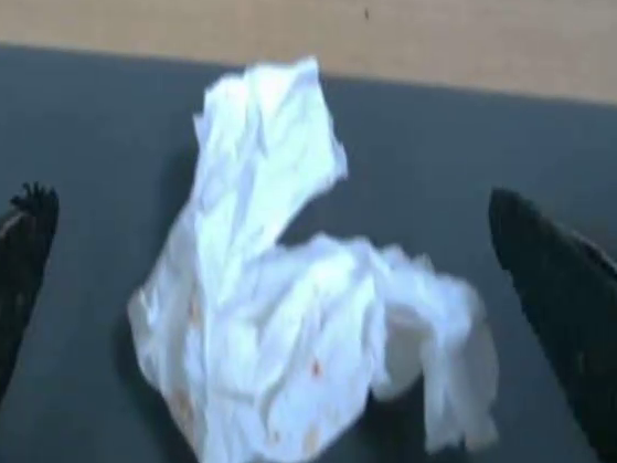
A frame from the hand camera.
Input: Farther one, the surface at column 386, row 149 or the surface at column 257, row 396? Tell me briefly.
Output: The surface at column 386, row 149 is the more distant one.
Input: From the camera's point of view, which is nearer: the surface at column 155, row 216 or the tissue at column 294, row 318? Tell me briefly.
Output: The tissue at column 294, row 318, by the look of it.
Input: What is the Euclidean distance between the tissue at column 294, row 318 and the surface at column 548, row 443? Tell me briefly.
Output: About 7 cm, straight-line.
Input: what depth is the surface at column 602, row 343 at
Tell me briefly.
Output: It's roughly 10 cm from the lens.
Input: The surface at column 548, row 443 and the surface at column 3, row 315: which of them is farther from the lens? Tell me briefly.
Output: That would be the surface at column 548, row 443.
